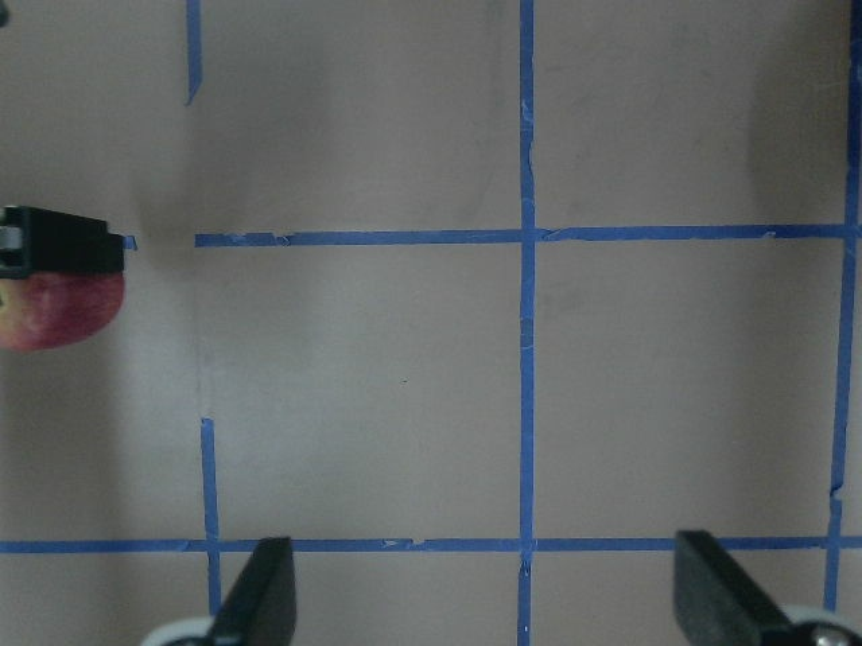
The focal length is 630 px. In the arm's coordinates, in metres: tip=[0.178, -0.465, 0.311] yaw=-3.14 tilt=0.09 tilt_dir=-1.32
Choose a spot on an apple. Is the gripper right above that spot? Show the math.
Apple: pixel (49, 308)
Spot straight below the gripper: (460, 387)
Offset right in the picture: about -0.232 m
Offset up in the picture: about 0.065 m
Picture right, in the arm's axes = (cos(yaw), sin(yaw)) = (cos(-3.14), sin(-3.14)) = (-1.000, -0.002)
Picture up, in the arm's axes = (-sin(yaw), cos(yaw)) = (0.002, -1.000)
Move = offset right * picture right + offset up * picture up = -0.232 * (-1.000, -0.002) + 0.065 * (0.002, -1.000) = (0.232, -0.065) m
Goal = tip + move = (0.178, -0.465) + (0.232, -0.065) = (0.410, -0.530) m
Length of the move = sqrt(0.232^2 + (-0.065)^2) = 0.241 m
Lined up (within 0.02 m)? 0.241 >= 0.02, so no
